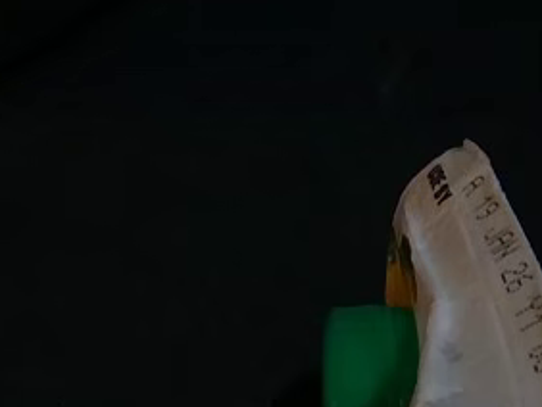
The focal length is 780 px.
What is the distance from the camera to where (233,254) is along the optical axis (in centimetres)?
68.7

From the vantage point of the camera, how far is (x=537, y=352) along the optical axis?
77 millimetres

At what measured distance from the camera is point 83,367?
660 mm

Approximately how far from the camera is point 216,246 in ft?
2.264

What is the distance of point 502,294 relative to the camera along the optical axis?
0.277 ft

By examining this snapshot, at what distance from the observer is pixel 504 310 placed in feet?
0.271

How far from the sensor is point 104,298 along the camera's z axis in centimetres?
67.8

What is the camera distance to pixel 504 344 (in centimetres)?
7.9

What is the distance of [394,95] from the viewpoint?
738mm
